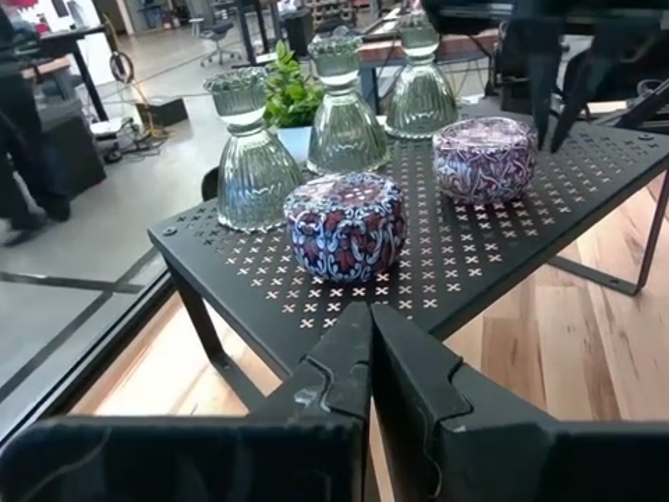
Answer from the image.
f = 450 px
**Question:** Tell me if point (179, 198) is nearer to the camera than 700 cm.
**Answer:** yes

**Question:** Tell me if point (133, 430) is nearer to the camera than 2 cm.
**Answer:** no

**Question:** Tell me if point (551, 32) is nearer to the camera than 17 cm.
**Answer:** no

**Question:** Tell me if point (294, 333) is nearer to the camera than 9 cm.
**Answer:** no

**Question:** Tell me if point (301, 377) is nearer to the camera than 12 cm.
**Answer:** yes

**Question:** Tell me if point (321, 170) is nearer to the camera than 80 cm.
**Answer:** yes

